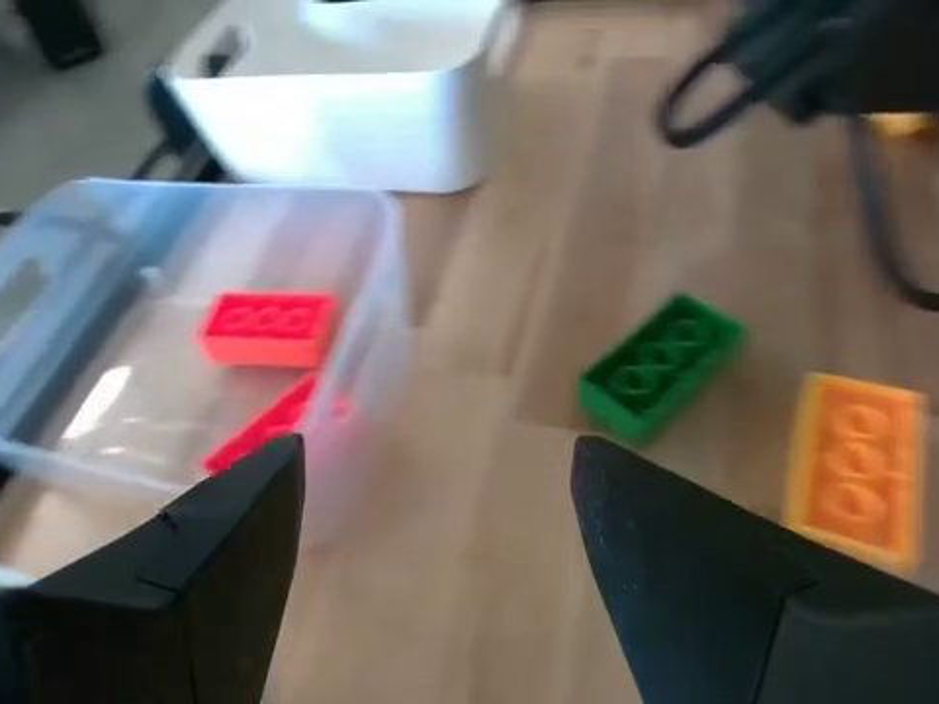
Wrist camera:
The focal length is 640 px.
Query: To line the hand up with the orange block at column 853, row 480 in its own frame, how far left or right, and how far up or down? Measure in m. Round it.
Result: 0.14m to the right, then 0.05m down
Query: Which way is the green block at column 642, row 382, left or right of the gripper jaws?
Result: Right
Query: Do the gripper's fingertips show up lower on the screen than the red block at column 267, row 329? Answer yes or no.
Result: Yes
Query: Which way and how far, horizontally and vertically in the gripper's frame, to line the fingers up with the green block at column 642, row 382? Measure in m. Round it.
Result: 0.09m to the right, then 0.04m down
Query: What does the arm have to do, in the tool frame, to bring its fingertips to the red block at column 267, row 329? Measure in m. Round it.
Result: 0.07m to the left, then 0.04m down, then 0.20m forward
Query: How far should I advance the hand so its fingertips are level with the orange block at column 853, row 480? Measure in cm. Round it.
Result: 8cm
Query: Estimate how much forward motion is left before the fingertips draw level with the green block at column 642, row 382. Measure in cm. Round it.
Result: 14cm
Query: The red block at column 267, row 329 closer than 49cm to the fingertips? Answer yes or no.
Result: Yes
